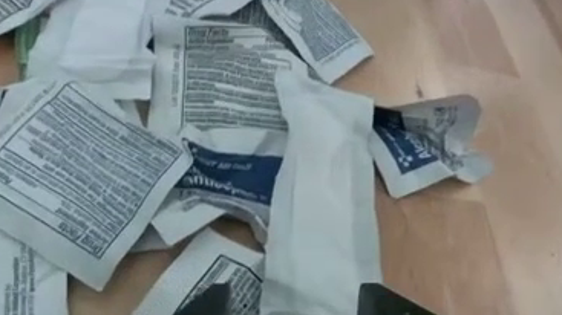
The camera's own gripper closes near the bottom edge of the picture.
Compute the distance from the fingertips to the long plain white strip at pixel column 319, row 205. I need it in cm.
=> 3.6 centimeters
